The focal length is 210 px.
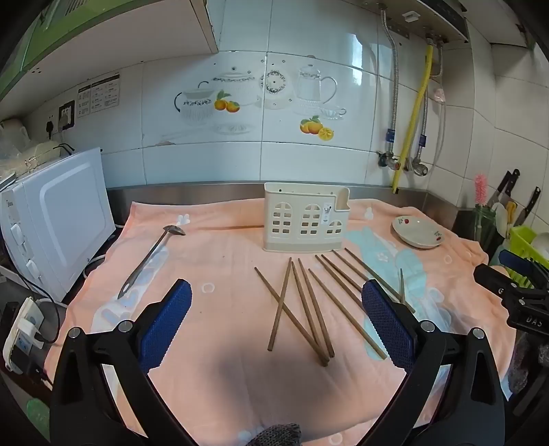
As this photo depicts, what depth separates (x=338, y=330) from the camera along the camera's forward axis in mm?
290

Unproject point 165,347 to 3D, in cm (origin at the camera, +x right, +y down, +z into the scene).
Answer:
(-4.9, 5.5, 7.2)

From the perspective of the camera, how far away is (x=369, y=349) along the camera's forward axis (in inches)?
10.05

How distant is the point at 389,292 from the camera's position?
36.7 cm

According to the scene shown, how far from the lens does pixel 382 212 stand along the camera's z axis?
24.98 inches

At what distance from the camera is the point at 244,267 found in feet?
1.37

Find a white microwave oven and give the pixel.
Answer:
[58,219]

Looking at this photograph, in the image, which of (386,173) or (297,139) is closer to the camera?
(297,139)

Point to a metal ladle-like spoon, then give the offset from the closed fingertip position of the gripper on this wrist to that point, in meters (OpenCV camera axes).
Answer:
(140, 266), offset (-0.278, 0.057, 0.230)

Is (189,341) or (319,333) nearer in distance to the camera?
(189,341)

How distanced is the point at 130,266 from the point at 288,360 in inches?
13.91

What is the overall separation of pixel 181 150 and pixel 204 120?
0.324 ft

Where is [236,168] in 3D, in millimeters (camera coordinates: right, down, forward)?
(-106, -142, 545)

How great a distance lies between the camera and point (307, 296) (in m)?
0.36

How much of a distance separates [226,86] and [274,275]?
45.7cm

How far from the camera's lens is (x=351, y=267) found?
0.43 meters

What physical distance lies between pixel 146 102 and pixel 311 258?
22.65 inches

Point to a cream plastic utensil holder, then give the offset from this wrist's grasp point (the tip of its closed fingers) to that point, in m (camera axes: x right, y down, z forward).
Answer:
[303,219], offset (0.057, -0.039, 0.314)

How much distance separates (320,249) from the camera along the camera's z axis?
0.48 m
